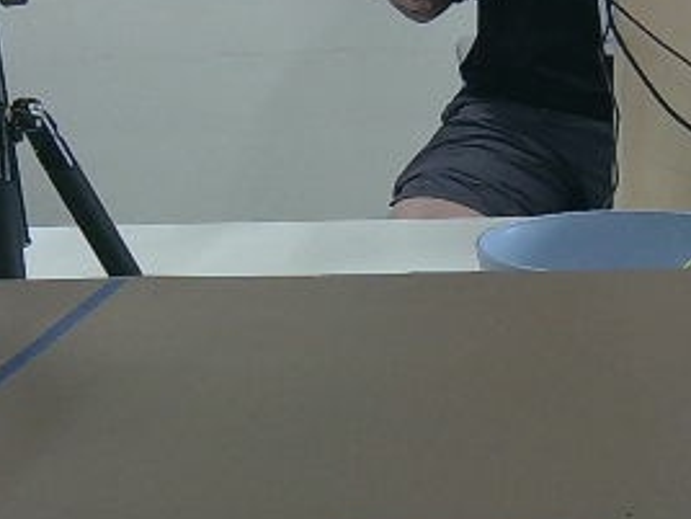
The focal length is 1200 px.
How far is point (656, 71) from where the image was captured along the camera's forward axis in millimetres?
1211

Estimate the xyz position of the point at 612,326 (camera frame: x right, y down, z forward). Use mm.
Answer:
(126, 31, 557)

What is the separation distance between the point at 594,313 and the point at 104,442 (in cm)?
25.0

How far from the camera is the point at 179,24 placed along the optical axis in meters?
2.523

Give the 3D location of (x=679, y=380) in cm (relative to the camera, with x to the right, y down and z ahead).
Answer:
(13.5, 4.9, 47.6)

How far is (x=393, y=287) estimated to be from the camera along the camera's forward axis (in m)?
0.647

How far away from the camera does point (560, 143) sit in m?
1.544

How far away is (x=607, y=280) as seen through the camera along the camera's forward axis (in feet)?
2.092

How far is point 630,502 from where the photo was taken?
1.207 feet

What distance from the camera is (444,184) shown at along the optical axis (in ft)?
4.843

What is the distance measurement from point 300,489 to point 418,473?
1.59 inches

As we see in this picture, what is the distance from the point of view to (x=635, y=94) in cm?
121.9

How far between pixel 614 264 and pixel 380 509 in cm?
50.1

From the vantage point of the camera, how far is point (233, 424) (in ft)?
1.506

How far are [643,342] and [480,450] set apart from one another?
0.146 meters

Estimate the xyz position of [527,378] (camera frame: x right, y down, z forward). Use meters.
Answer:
(0.075, 0.049, 0.490)
